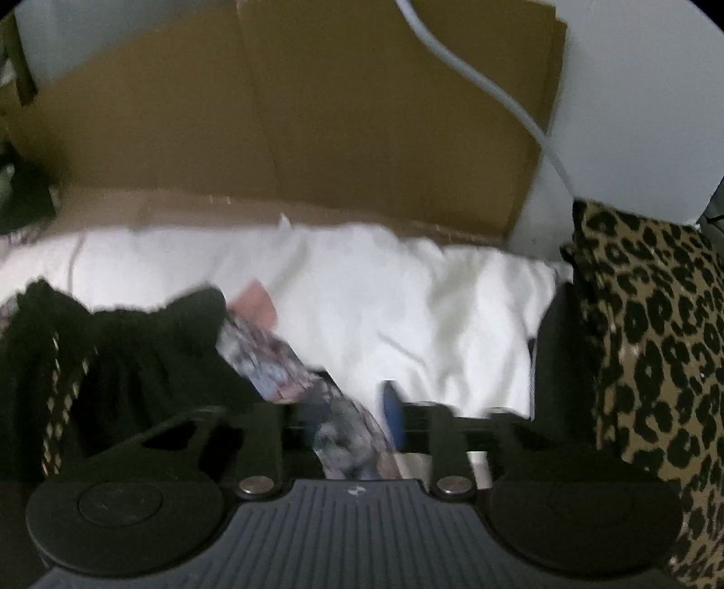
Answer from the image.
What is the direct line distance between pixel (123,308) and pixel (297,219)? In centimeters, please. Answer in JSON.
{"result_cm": 18.6}
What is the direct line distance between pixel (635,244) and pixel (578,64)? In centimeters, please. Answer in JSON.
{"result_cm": 13.2}
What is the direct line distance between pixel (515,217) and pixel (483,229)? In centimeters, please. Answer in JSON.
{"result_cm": 3.4}
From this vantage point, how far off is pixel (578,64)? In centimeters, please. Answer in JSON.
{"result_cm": 13.6}
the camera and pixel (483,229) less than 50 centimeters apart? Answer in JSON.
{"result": true}
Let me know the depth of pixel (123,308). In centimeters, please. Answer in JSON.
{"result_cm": 23.5}
